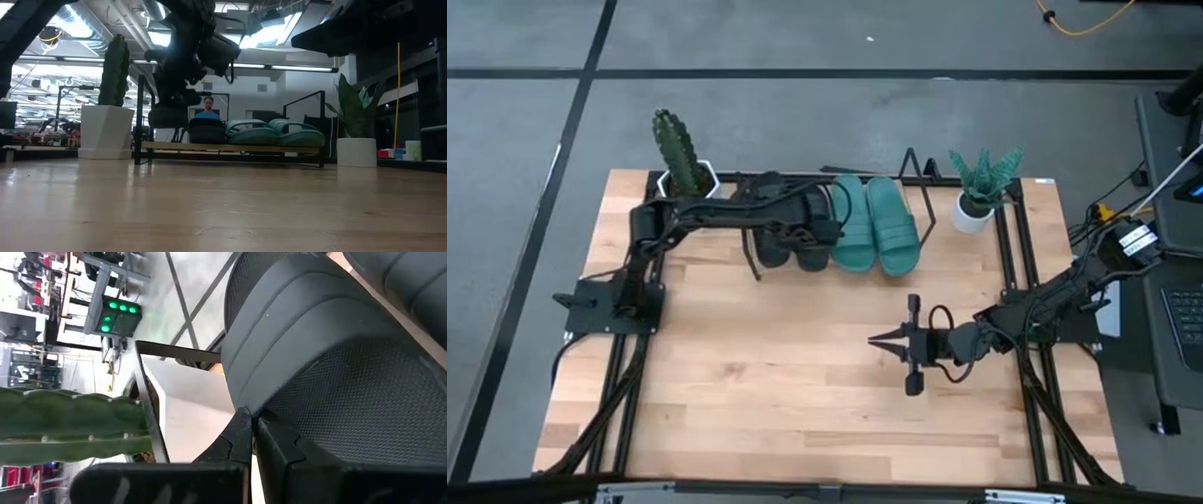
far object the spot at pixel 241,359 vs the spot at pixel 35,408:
The spot at pixel 35,408
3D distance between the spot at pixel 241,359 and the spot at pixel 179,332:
226cm
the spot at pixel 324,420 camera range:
13cm
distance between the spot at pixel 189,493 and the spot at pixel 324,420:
11cm
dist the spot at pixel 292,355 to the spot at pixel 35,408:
20cm
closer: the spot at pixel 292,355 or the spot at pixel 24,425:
The spot at pixel 292,355
